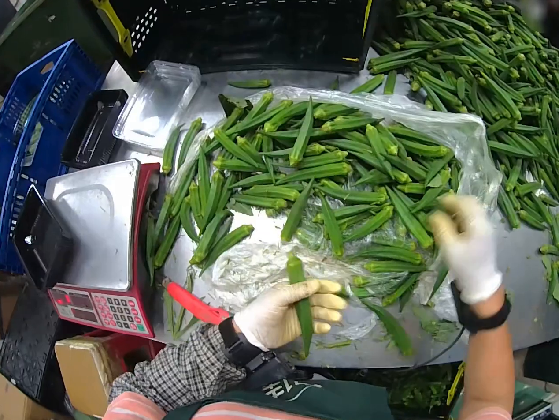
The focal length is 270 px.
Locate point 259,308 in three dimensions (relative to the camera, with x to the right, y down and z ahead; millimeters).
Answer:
(-25, 112, 295)

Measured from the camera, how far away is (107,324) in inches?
16.46

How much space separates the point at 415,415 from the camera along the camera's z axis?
0.852m

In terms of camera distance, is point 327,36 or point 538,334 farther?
point 327,36

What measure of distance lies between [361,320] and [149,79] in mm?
696

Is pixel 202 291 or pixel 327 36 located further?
pixel 327 36

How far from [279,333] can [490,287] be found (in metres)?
0.255

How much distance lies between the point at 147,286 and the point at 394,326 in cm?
44.3

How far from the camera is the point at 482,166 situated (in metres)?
0.357

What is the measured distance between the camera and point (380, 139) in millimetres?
413

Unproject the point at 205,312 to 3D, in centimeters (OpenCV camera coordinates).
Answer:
(-13.1, 17.2, 42.8)

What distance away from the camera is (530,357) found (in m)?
0.499

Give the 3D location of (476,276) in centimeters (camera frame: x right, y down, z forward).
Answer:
(21.3, 7.3, 23.1)

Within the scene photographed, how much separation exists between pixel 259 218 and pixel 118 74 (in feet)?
2.146

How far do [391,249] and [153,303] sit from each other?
0.437 metres

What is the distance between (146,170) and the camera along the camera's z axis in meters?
0.458

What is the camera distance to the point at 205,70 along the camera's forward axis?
57.5cm

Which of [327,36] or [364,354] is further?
[327,36]

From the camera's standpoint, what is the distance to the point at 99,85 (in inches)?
24.47

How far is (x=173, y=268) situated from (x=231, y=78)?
42.5 cm

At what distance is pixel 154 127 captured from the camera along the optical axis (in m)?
0.565
